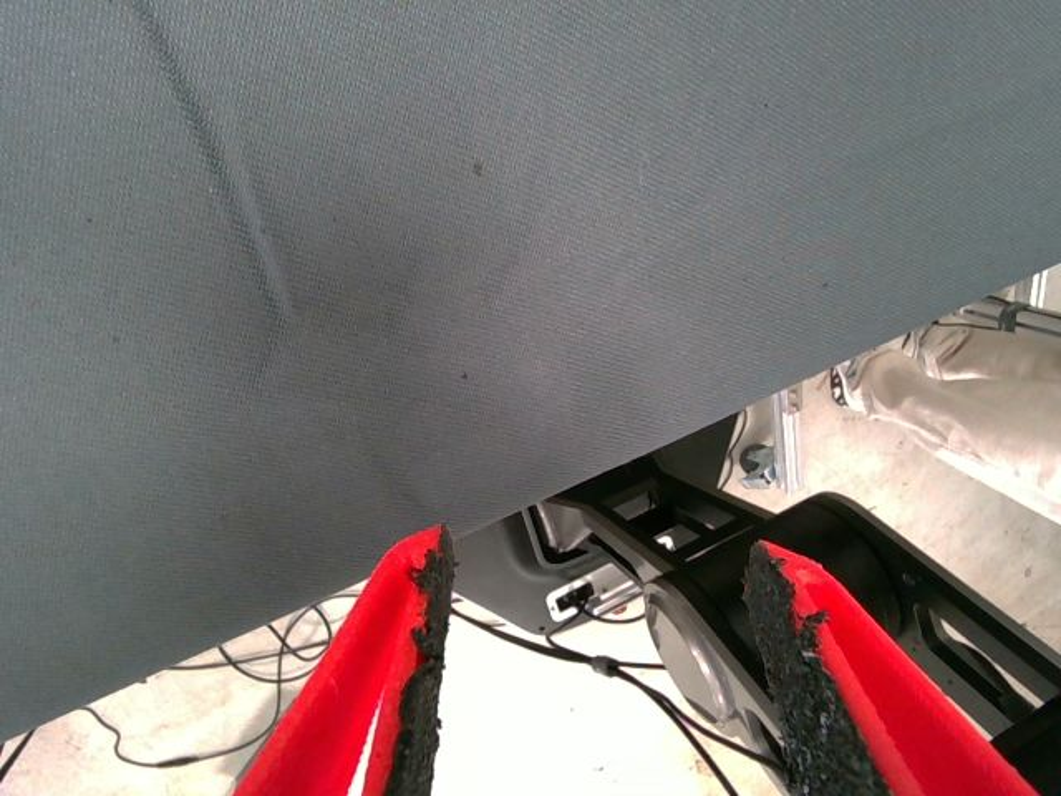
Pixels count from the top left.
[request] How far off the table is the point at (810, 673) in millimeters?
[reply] Approx. 95 millimeters
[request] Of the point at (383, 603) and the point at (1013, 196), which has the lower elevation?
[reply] The point at (1013, 196)
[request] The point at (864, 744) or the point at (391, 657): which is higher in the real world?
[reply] The point at (864, 744)
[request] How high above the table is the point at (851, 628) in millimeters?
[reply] Approx. 96 millimeters
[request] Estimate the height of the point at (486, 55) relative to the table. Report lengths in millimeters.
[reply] Approx. 0 millimeters
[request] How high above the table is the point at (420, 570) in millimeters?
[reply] Approx. 68 millimeters
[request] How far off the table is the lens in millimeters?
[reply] Approx. 137 millimeters
